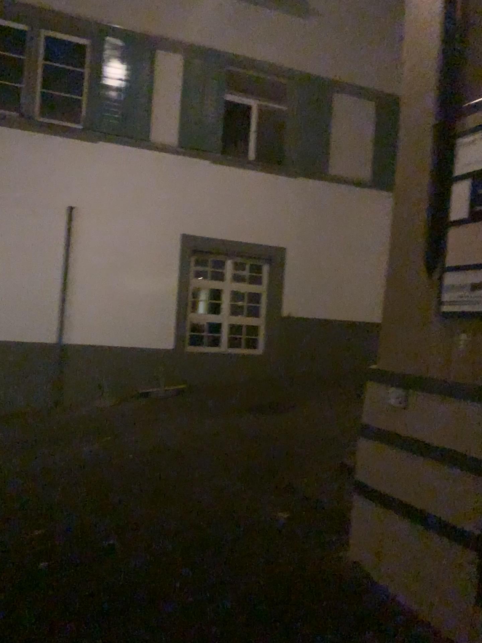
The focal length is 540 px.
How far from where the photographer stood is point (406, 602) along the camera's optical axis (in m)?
2.84

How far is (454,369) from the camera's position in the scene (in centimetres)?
278

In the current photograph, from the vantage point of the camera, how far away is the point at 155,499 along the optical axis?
4285 mm

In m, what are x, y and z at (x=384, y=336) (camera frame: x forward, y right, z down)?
(3.28, 0.88, 0.14)

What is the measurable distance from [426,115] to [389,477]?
2125 mm

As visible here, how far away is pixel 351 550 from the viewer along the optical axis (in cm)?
329

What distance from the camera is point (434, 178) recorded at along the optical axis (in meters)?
3.02

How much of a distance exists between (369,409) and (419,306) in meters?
0.72

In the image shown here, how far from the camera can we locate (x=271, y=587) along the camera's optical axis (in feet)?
9.88

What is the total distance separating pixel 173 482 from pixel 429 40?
12.5 ft

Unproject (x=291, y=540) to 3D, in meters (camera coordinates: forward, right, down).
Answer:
(3.56, 0.34, 1.50)

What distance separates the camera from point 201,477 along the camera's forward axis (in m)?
4.74

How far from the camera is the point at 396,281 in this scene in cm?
323

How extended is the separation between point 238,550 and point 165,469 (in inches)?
64.7

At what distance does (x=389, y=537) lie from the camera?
9.94 ft

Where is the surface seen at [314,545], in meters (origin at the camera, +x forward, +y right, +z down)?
(3.46, 0.48, 1.49)
